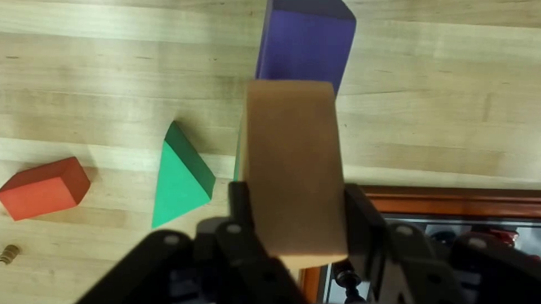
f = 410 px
Which way would a fan aimed from the green triangle at the red block at 38,194 push the air, left or right as seen by the camera?
A) right B) left
B) left
To check whether a tray fits between them, you run a ruler from the green triangle toward the red block at 38,194. Which way in the picture does it point, left or right?
A) right B) left
B) left
